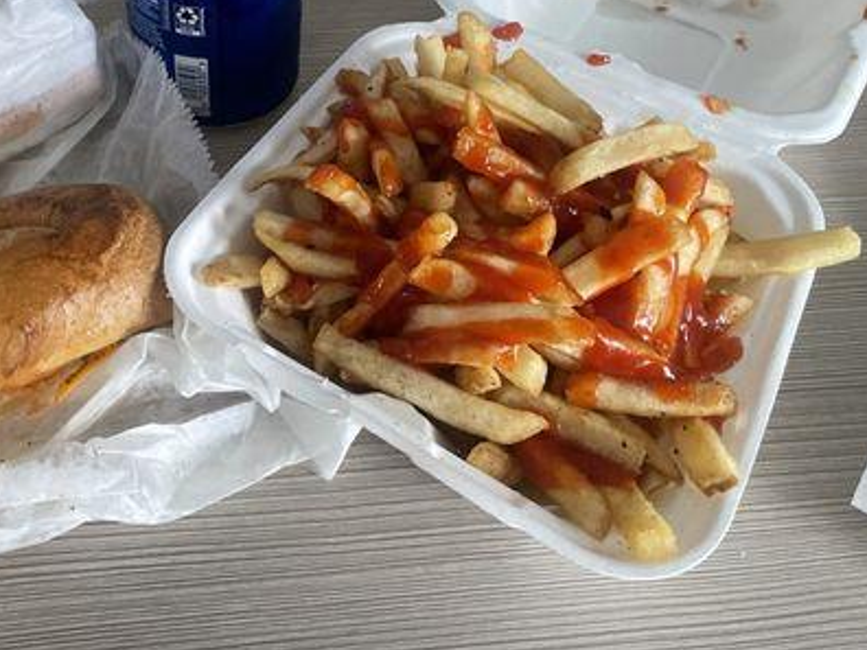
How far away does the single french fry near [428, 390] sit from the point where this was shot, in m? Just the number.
0.571
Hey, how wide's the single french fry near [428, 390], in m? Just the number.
0.011
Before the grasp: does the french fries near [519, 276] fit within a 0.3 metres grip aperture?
Yes
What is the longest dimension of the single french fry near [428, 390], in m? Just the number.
0.075
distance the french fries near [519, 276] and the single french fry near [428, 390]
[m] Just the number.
0.048
